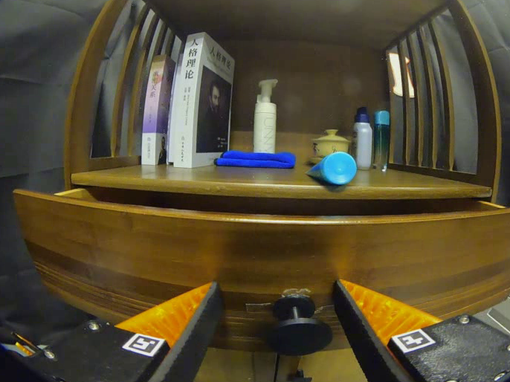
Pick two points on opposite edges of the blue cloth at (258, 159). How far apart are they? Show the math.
Actual size ~ 13.6 cm
Edge pixels: (219, 158), (295, 161)
Size in pixels = sqrt((295 - 219)**2 + (161 - 158)**2) = 76 px
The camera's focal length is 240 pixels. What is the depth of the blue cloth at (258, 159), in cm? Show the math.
Distance from the camera = focal length * actual size / size in pixels = 240 * 13.6 / 76 = 42.9 cm
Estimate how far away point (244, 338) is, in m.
0.145
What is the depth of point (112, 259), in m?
0.138
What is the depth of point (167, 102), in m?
0.400
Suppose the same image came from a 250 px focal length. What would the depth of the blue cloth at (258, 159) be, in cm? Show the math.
Distance from the camera = focal length * actual size / size in pixels = 250 * 13.6 / 76 = 44.7 cm
